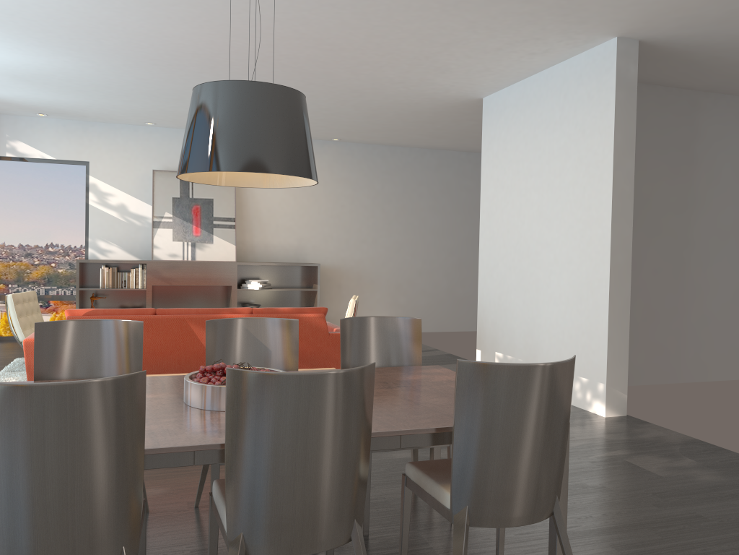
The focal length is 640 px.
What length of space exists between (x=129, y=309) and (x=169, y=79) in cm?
300

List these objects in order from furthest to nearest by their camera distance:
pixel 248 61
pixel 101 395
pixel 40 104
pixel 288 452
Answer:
pixel 40 104, pixel 248 61, pixel 288 452, pixel 101 395

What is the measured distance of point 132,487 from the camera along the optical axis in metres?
1.83

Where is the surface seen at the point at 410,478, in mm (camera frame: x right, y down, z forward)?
(165, 819, 2546)

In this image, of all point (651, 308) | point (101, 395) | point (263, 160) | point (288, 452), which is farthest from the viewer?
point (651, 308)

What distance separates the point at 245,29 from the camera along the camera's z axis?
17.4ft

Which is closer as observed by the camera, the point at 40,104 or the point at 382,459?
the point at 382,459

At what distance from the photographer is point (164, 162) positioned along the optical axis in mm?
9590

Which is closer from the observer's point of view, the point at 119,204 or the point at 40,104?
the point at 40,104

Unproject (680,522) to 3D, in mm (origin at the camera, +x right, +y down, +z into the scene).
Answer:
(1567, 1260, 3228)

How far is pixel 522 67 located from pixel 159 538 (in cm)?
515

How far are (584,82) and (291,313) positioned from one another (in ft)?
10.7

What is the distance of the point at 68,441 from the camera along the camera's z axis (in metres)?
1.68

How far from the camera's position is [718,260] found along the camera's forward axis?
23.1 feet

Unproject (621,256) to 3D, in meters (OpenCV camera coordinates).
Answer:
(2.10, -0.13, 5.34)

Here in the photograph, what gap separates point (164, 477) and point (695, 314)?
578cm

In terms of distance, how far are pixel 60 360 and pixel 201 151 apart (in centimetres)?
139

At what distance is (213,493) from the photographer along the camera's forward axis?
7.53 ft

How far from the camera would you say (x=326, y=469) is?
1.94 m

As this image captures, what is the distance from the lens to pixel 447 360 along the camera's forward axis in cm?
811

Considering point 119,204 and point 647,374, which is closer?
point 647,374

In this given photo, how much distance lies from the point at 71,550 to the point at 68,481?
20 cm

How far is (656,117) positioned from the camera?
670 cm
